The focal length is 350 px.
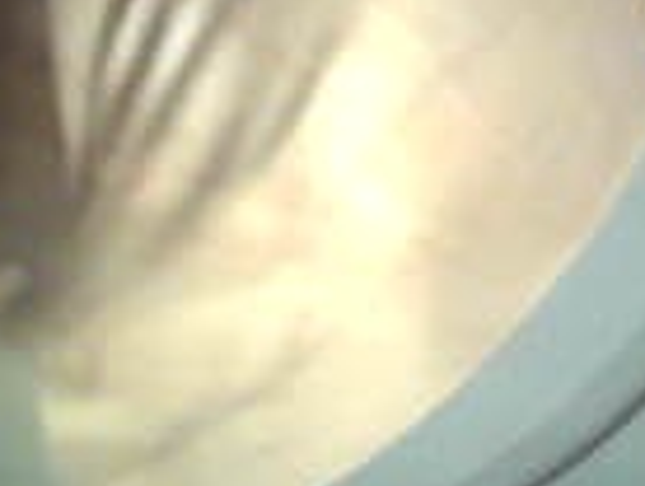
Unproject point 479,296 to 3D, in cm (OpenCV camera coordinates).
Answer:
(6.4, 2.6, 14.7)

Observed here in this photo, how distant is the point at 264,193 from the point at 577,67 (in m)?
0.094

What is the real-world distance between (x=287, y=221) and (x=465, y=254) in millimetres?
68

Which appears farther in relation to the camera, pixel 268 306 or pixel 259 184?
pixel 268 306

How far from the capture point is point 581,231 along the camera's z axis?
163 mm

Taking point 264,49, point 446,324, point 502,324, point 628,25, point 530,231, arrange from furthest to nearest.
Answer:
1. point 502,324
2. point 446,324
3. point 530,231
4. point 628,25
5. point 264,49

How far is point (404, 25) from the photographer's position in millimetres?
52

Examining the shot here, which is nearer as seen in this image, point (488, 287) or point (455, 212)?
point (455, 212)

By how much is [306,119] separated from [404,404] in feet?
0.643

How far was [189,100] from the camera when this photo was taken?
5.1 cm

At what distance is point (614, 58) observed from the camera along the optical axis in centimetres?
8.0

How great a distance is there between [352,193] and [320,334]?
5.3cm

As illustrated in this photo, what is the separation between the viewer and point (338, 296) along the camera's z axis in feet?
0.335

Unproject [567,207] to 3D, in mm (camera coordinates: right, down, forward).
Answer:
(106, -8, 133)

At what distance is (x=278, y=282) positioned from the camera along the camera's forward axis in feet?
0.291

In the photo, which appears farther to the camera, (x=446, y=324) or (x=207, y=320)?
(x=446, y=324)

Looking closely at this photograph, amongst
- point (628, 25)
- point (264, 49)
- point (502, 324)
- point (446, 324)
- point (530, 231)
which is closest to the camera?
point (264, 49)

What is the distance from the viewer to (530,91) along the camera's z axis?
7.5 cm

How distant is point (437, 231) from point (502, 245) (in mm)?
43

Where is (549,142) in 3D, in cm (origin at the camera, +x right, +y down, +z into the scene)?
(7.2, -2.8, 9.4)

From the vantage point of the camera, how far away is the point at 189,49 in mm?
46

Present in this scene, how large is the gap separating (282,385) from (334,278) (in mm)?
56

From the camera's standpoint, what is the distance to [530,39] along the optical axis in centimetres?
6.3
